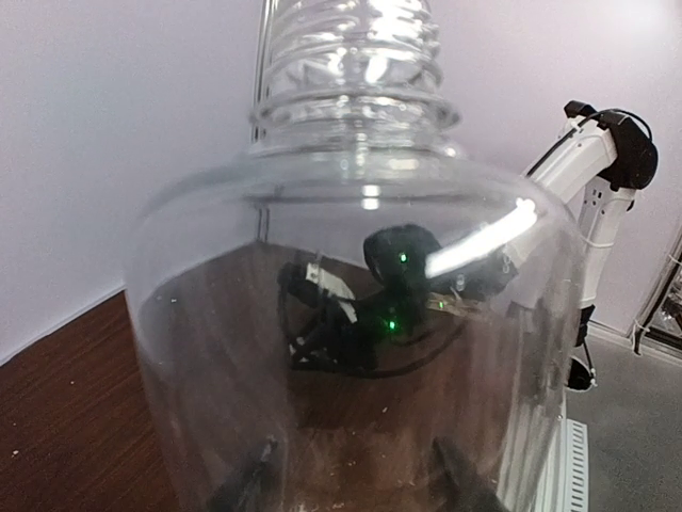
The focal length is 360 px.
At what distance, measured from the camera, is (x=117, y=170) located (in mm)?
535

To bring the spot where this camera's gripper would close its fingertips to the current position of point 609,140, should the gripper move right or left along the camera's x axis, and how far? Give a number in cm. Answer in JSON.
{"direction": "right", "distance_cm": 28.5}

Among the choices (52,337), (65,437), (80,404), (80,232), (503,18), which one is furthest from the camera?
(503,18)

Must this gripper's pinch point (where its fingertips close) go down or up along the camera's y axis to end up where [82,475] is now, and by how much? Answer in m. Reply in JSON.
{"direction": "down", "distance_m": 0.187}

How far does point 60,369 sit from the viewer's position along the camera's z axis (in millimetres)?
401

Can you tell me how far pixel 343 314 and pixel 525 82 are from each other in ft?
1.947

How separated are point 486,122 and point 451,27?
0.207m

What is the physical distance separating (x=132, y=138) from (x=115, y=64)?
141 millimetres

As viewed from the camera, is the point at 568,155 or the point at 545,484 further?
the point at 545,484

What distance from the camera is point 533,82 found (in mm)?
560

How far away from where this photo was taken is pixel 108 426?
35.2 centimetres

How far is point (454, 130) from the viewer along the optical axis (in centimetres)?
67.0

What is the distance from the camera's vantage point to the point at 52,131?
39.4cm

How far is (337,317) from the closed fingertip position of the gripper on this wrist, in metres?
0.180

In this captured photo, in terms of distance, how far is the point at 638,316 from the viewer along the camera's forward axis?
620 mm

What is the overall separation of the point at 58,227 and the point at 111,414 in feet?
1.046

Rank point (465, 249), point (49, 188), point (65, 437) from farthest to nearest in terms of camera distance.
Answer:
point (49, 188)
point (65, 437)
point (465, 249)

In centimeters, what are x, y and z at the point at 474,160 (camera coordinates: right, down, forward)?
(25.3, -21.5, 67.7)

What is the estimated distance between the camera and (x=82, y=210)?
491 millimetres

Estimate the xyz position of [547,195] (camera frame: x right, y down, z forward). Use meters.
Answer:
(0.210, -0.075, 0.337)

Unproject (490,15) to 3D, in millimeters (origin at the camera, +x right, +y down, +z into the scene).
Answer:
(271, -483, 538)

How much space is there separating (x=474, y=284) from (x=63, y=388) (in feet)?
1.773

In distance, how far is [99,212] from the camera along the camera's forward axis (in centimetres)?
52.5

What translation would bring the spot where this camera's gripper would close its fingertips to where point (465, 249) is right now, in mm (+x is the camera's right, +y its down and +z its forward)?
(88, -67, 176)

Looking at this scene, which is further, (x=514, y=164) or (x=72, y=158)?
(x=514, y=164)

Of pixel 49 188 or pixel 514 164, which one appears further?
pixel 514 164

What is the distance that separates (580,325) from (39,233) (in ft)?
2.802
